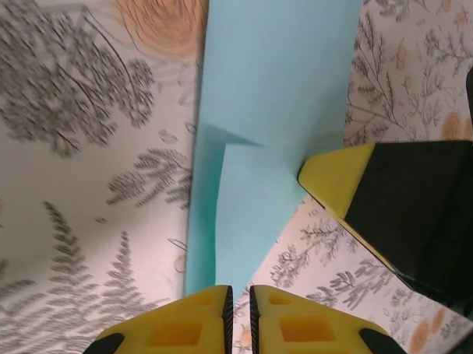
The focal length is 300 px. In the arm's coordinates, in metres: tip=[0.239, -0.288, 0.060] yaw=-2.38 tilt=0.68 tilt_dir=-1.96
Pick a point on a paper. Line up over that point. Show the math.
Paper: at (277, 60)
Spot straight below the gripper: (178, 252)
Gap right in the picture ≈ 0.054 m
Gap up in the picture ≈ 0.083 m
Picture right, in the arm's axes = (cos(yaw), sin(yaw)) = (cos(-2.38), sin(-2.38)) = (-0.724, -0.690)
Picture up, in the arm's axes = (-sin(yaw), cos(yaw)) = (0.690, -0.724)
Move = gap right · picture right + gap up · picture up = 0.054 · (-0.724, -0.690) + 0.083 · (0.690, -0.724) = (0.018, -0.097) m
Goal = tip + move = (0.239, -0.288) + (0.018, -0.097) = (0.257, -0.385) m
Distance to move = √(0.018² + (-0.097)²) = 0.099 m
Lined up before moving (within 0.02 m)? 0.099 ≥ 0.02, so no
